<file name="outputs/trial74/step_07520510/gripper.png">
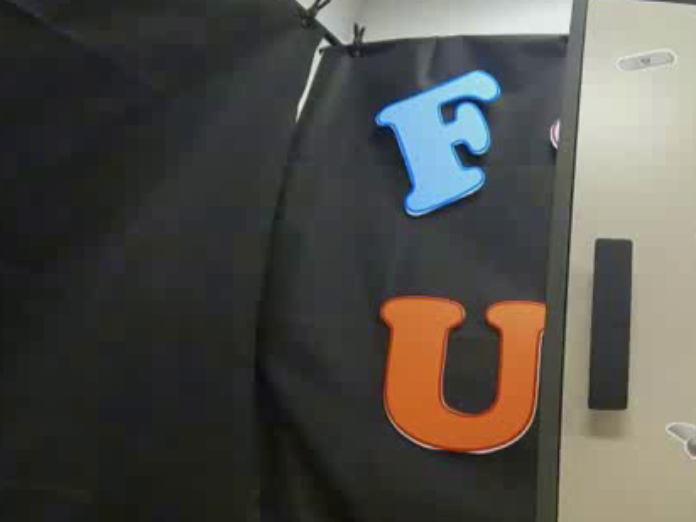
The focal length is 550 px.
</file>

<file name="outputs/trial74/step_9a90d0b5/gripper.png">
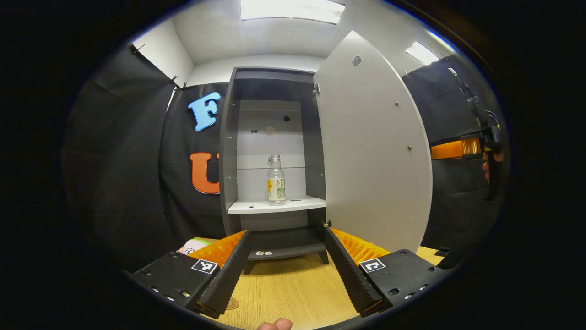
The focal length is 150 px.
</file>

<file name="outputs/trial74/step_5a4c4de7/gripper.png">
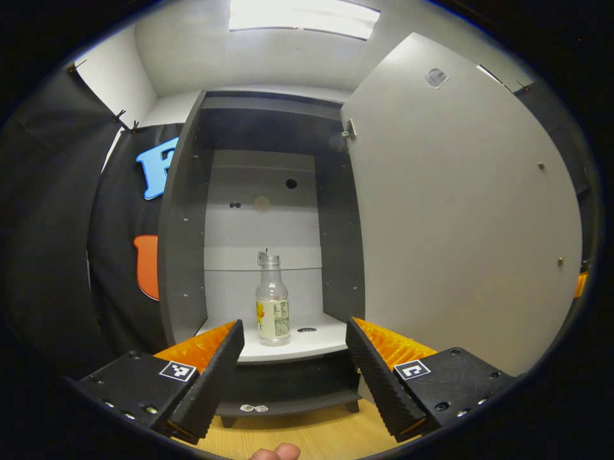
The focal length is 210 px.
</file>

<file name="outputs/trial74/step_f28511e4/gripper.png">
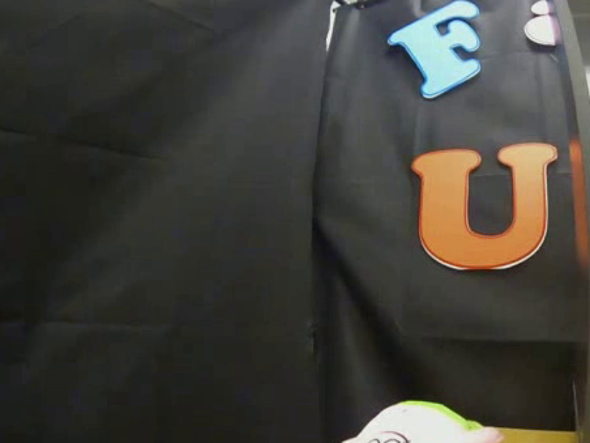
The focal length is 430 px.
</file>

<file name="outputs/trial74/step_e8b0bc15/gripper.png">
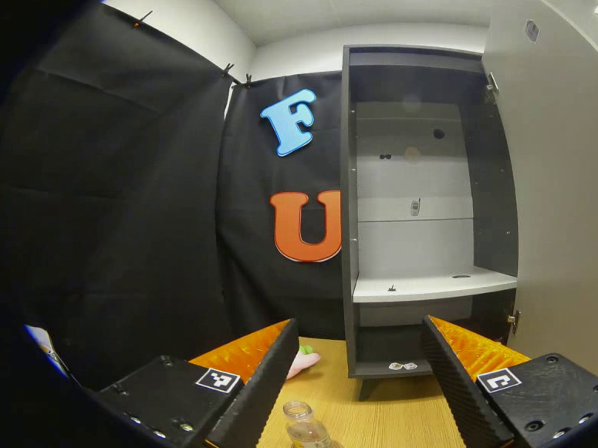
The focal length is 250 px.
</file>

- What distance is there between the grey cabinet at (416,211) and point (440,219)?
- The 3D distance between the grey cabinet at (416,211) and point (440,219) comes to 7.7 centimetres.
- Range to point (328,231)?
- The z-distance from the camera to point (328,231) is 86.7 centimetres.
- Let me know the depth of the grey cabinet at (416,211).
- From where the picture was taken, the grey cabinet at (416,211) is about 62.3 centimetres away.
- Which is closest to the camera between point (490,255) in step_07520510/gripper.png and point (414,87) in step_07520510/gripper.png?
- The nearer to the camera, of point (490,255) in step_07520510/gripper.png and point (414,87) in step_07520510/gripper.png, is point (490,255) in step_07520510/gripper.png.
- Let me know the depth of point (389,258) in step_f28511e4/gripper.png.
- The camera's distance to point (389,258) in step_f28511e4/gripper.png comes out to 84.6 centimetres.
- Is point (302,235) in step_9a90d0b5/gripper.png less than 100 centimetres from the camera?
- Yes
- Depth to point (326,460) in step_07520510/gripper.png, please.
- The picture puts point (326,460) in step_07520510/gripper.png at a depth of 91.4 centimetres.
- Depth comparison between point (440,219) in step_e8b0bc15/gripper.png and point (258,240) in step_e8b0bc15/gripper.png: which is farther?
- Looking at point (440,219) in step_e8b0bc15/gripper.png and point (258,240) in step_e8b0bc15/gripper.png, the one further back is point (258,240) in step_e8b0bc15/gripper.png.
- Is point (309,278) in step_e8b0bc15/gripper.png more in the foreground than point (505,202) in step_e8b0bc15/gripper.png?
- No
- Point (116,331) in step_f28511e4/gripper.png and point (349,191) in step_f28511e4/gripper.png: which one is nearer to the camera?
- Between point (116,331) in step_f28511e4/gripper.png and point (349,191) in step_f28511e4/gripper.png, the one that comes first in depth is point (116,331) in step_f28511e4/gripper.png.
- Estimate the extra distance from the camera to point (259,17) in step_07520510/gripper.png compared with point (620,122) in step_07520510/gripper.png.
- The depth of point (259,17) in step_07520510/gripper.png exceeds that of point (620,122) in step_07520510/gripper.png by 59.8 centimetres.
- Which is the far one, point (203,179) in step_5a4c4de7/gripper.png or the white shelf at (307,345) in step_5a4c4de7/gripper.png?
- As for point (203,179) in step_5a4c4de7/gripper.png and the white shelf at (307,345) in step_5a4c4de7/gripper.png, the farther away is point (203,179) in step_5a4c4de7/gripper.png.
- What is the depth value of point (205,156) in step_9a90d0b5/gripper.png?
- Point (205,156) in step_9a90d0b5/gripper.png sits 80.7 centimetres from the camera.
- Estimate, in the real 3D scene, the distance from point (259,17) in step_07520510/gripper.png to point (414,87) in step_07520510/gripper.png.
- The real-world distance between point (259,17) in step_07520510/gripper.png and point (414,87) in step_07520510/gripper.png is approximately 38.9 centimetres.
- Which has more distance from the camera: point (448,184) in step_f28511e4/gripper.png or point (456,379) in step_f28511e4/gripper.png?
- Seen from the camera, of point (456,379) in step_f28511e4/gripper.png and point (448,184) in step_f28511e4/gripper.png the further one is point (448,184) in step_f28511e4/gripper.png.
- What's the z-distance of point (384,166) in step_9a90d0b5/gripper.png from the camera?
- In camera coordinates, point (384,166) in step_9a90d0b5/gripper.png has a depth of 25.0 centimetres.
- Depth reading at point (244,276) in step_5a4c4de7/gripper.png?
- The picture puts point (244,276) in step_5a4c4de7/gripper.png at a depth of 52.8 centimetres.
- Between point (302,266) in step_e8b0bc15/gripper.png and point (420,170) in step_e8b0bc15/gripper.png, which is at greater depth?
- Of point (302,266) in step_e8b0bc15/gripper.png and point (420,170) in step_e8b0bc15/gripper.png, the one farther from the camera is point (302,266) in step_e8b0bc15/gripper.png.
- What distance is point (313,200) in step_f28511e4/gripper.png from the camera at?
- The camera is separated from point (313,200) in step_f28511e4/gripper.png by 96.5 centimetres.
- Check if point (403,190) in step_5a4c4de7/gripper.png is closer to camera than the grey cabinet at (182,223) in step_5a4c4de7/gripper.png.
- Yes
